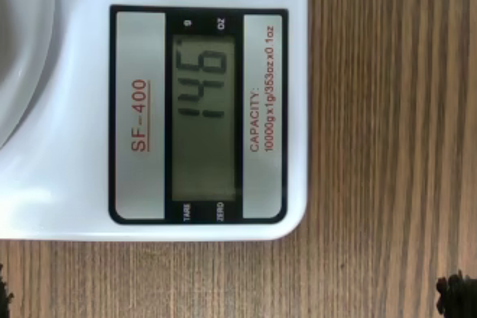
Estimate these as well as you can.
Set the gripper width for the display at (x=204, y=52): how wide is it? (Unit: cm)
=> 1.9 centimetres
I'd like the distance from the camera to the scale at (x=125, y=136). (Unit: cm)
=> 14.6 centimetres
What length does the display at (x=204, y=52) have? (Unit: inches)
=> 2.0 inches
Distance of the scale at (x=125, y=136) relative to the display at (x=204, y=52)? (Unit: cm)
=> 3.6 centimetres
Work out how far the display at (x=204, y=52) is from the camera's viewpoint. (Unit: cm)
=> 14.7 centimetres
